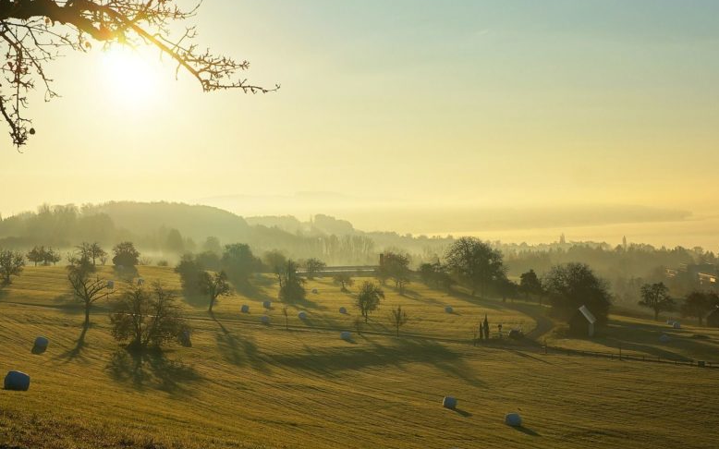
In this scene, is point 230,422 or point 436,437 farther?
point 436,437

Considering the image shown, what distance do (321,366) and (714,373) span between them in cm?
3833

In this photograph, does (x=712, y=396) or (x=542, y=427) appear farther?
(x=712, y=396)

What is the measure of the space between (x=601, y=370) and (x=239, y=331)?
41.2 m

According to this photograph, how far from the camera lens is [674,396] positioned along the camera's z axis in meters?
51.9

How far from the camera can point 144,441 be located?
17.0m

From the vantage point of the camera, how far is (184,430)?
22539 millimetres

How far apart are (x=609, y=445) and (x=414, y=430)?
1223cm

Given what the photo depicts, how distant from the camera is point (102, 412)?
2427 cm

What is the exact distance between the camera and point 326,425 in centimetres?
3557

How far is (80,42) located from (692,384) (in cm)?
6143

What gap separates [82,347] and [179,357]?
9.72 metres

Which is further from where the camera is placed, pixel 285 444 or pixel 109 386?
pixel 109 386

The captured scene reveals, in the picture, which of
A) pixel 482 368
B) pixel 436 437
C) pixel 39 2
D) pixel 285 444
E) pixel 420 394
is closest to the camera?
pixel 39 2

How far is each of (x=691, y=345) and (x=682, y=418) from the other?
3912 centimetres

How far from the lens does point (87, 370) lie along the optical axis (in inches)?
1831

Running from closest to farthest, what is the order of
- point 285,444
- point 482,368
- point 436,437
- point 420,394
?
point 285,444
point 436,437
point 420,394
point 482,368

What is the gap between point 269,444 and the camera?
2259 centimetres

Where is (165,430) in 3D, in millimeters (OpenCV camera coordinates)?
(-7282, 7729, 21594)

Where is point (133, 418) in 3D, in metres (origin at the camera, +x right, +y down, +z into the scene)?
(-9.57, 8.24, 24.22)

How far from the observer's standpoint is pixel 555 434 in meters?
40.9

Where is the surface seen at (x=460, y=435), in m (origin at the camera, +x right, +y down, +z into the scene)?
(6.35, 13.47, 38.33)

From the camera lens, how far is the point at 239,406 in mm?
39100
